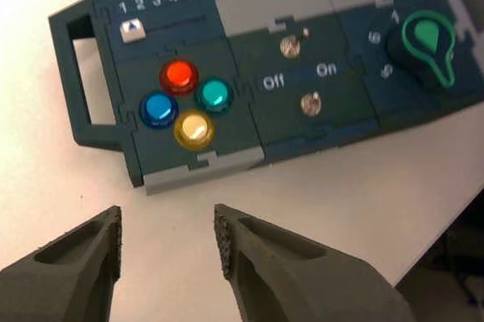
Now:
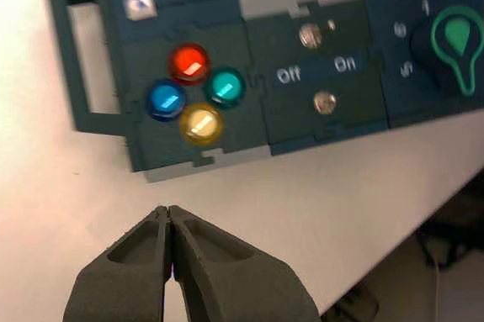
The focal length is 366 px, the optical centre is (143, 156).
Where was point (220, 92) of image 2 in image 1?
[209, 100]
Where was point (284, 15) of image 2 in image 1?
[264, 31]
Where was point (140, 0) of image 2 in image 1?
[130, 23]
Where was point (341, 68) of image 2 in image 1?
[322, 73]
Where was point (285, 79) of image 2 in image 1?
[270, 85]
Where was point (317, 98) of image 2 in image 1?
[303, 101]
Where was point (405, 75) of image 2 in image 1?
[385, 76]
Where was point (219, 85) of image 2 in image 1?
[208, 93]
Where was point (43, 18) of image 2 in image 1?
[51, 58]
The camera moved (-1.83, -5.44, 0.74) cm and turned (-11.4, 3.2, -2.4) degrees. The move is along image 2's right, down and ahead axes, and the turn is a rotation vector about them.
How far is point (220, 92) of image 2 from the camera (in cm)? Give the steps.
Same point in image 1: (209, 100)
Lens distortion: small
Without the rotation = (209, 100) rotated by (11.4, -3.2, 2.4) degrees = (195, 26)
Shift in y = 26 - 92 = -66 px
Pixels from centre = 26 - 156 = -130 px
Depth = (focal length * move down - pixels from centre * move ahead) / shift = (366 * (-5.44) - (-130) * 0.74) / (-66) = (-1991.04 - (-96.2)) / (-66) = -1894.84 / (-66) = 28.7 cm
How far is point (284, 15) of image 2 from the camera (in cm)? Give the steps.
Same point in image 1: (264, 31)
Lens distortion: small
Without the rotation = (264, 31) rotated by (11.4, -3.2, 2.4) degrees = (259, -49)
Shift in y = -49 - 15 = -64 px
Pixels from centre = -49 - 156 = -205 px
Depth = (focal length * move down - pixels from centre * move ahead) / shift = (366 * (-5.44) - (-205) * 0.74) / (-64) = (-1991.04 - (-151.7)) / (-64) = -1839.34 / (-64) = 28.7 cm
